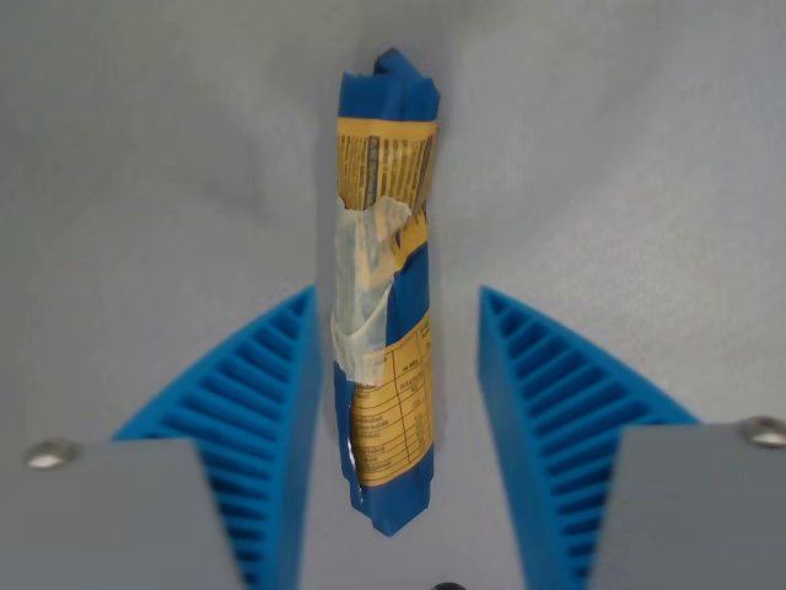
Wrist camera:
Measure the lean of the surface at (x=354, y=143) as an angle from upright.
approximately 37°
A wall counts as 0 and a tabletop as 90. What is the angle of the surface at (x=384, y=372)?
approximately 55°
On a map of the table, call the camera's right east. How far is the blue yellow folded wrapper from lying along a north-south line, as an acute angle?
approximately 0°
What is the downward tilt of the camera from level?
approximately 68°
